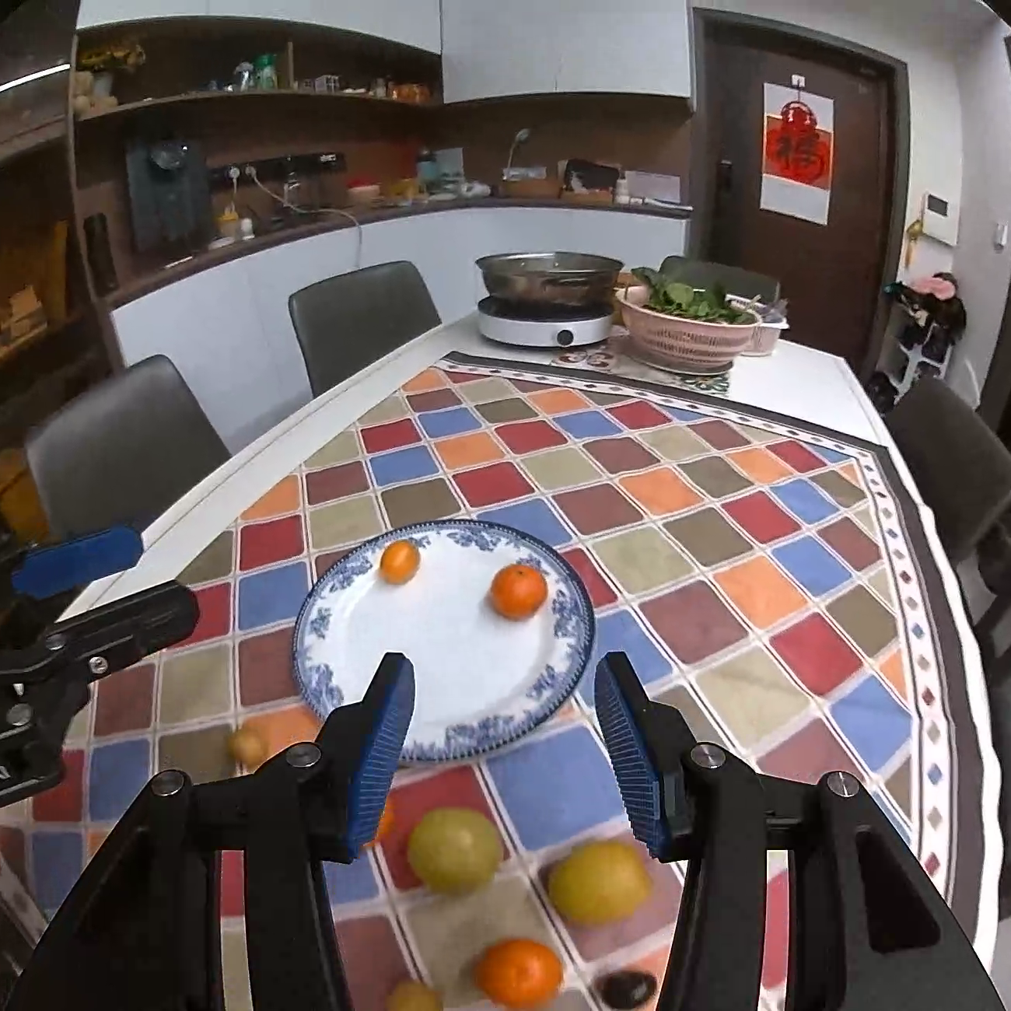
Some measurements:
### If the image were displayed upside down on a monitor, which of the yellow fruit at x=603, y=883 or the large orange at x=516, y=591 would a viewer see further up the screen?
The yellow fruit

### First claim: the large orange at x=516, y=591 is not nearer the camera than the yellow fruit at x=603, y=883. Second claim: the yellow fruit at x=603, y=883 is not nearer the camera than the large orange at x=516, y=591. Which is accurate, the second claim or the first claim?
The first claim

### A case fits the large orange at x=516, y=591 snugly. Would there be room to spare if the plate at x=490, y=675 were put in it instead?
No

